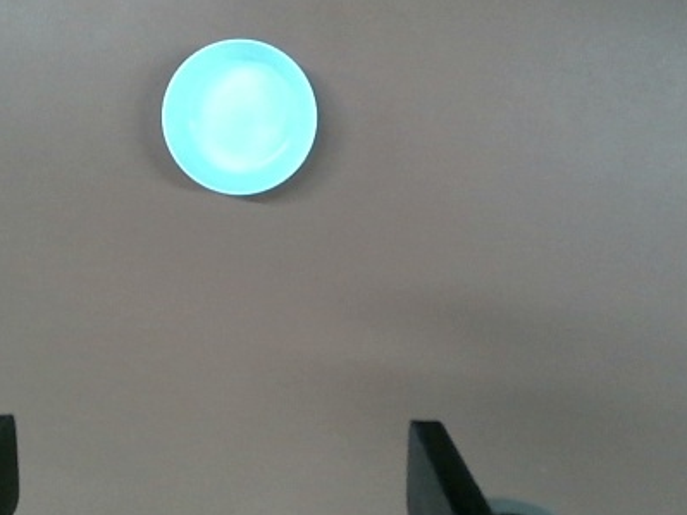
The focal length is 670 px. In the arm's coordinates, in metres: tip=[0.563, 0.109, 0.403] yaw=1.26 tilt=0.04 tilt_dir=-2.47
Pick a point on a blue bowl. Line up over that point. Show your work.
Blue bowl: pixel (236, 102)
Where the gripper would land: (261, 217)
Error right in the picture ≈ -0.019 m
Error up in the picture ≈ 0.097 m
Picture right, in the arm's axes = (cos(yaw), sin(yaw)) = (cos(1.26), sin(1.26)) = (0.306, 0.952)
Picture up, in the arm's axes = (-sin(yaw), cos(yaw)) = (-0.952, 0.306)
Move = error right × picture right + error up × picture up = -0.019 × (0.306, 0.952) + 0.097 × (-0.952, 0.306) = (-0.098, 0.012) m
Goal = tip + move = (0.563, 0.109) + (-0.098, 0.012) = (0.465, 0.121) m
Length of the move = √((-0.098)² + 0.012²) = 0.099 m
Lined up already (within 0.02 m)? 0.099 ≥ 0.02, so no
